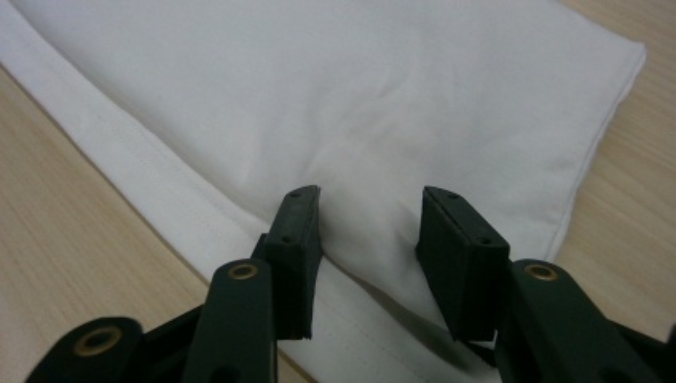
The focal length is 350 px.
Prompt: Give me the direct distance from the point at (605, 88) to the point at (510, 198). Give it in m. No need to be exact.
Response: about 0.08 m

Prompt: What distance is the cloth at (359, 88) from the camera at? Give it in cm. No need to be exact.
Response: about 14 cm

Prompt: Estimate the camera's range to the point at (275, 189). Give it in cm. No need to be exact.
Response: about 11 cm

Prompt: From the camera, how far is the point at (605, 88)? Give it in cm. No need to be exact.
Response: about 14 cm

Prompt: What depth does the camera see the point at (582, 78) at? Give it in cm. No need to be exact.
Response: about 14 cm

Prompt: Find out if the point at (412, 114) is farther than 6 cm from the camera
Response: yep

